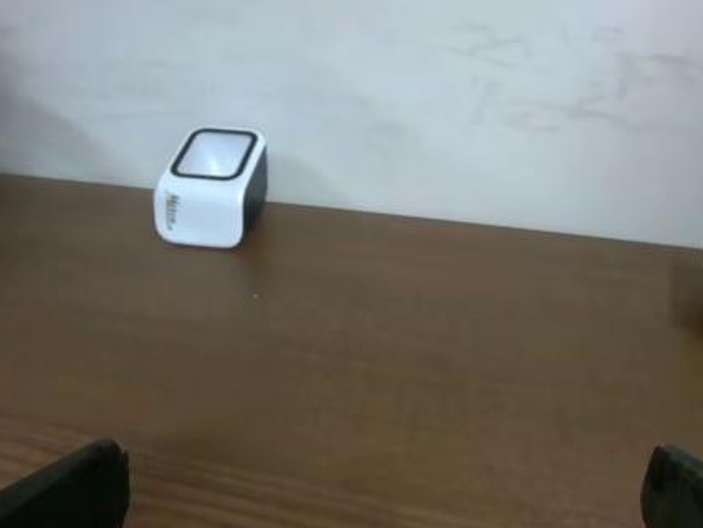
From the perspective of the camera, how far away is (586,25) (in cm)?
50.5

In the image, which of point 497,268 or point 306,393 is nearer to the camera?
point 306,393

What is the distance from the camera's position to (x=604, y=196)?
0.575m

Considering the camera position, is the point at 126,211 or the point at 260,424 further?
the point at 126,211

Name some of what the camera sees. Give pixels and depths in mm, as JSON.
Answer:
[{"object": "bare white wall", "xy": [523, 76], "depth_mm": 540}]

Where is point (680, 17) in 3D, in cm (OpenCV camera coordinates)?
(30.8, -23.0, 48.3)

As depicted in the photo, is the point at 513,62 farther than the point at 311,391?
Yes

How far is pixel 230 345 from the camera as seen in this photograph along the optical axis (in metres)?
0.410

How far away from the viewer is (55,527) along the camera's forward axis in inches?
3.04

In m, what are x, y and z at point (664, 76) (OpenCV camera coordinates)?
(0.307, -0.184, 0.509)

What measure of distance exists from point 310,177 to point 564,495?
45.6cm

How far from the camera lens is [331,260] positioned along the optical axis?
53.2 centimetres

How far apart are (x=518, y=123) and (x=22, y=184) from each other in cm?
60.6

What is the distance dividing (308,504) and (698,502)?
24.3 centimetres

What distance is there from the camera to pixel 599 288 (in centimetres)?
49.2

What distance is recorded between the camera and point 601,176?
566 mm

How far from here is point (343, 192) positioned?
0.645 meters

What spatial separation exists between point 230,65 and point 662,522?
0.610 meters
